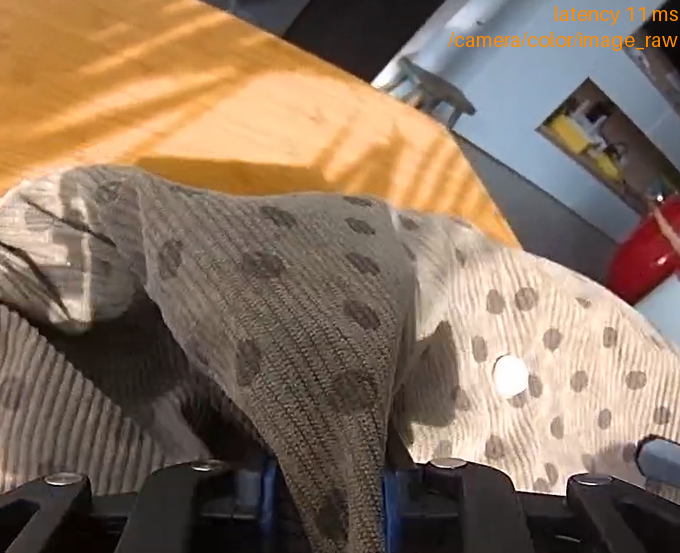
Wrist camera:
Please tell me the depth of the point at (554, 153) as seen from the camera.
The camera is separated from the point at (554, 153) by 2.85 m.
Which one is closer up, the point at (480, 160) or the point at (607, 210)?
Of the point at (480, 160) and the point at (607, 210), nearest the camera position is the point at (480, 160).
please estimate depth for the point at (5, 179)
The distance between the lens and the point at (5, 179) is 0.22 m.
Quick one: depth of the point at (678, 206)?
As far as I can tell, the point at (678, 206) is 1.96 m from the camera.
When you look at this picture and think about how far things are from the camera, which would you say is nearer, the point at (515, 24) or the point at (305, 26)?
Between the point at (515, 24) and the point at (305, 26), the lens is nearest to the point at (305, 26).
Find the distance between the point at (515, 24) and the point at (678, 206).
The distance from the point at (515, 24) to the point at (678, 206) is 0.89 m.
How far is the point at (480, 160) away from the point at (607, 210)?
A string stretched from the point at (480, 160) to the point at (607, 210) would measure 1.04 m.
